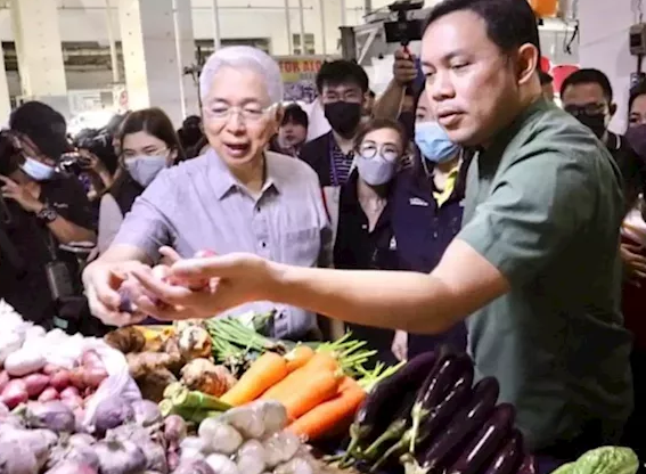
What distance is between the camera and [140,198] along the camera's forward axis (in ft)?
7.62

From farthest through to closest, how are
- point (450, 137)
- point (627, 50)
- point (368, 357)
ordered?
point (627, 50) > point (368, 357) > point (450, 137)

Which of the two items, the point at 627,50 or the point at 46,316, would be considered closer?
the point at 46,316

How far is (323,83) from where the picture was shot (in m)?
3.94

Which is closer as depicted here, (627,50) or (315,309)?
(315,309)

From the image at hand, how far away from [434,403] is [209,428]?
414 mm

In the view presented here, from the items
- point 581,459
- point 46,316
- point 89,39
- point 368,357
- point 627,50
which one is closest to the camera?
point 581,459

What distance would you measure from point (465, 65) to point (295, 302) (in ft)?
1.81

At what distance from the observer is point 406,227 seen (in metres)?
2.86

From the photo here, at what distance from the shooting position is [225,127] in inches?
87.5

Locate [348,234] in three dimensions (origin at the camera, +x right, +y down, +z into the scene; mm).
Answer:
(103, -12, 3205)

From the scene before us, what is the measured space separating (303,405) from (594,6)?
13.7 ft

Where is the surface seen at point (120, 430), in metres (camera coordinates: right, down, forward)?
(-0.33, 0.32, 1.28)

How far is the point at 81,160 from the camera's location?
4.42 metres

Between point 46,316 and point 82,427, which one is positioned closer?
point 82,427

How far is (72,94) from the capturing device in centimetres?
1281

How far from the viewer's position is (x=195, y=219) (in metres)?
2.27

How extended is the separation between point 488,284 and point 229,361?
863 millimetres

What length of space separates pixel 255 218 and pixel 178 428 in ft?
3.34

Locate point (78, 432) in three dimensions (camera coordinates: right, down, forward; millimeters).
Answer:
(-404, 322, 1282)

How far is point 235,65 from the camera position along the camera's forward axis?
2.23m

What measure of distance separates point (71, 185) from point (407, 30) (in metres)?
1.91

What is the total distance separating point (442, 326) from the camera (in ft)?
4.20
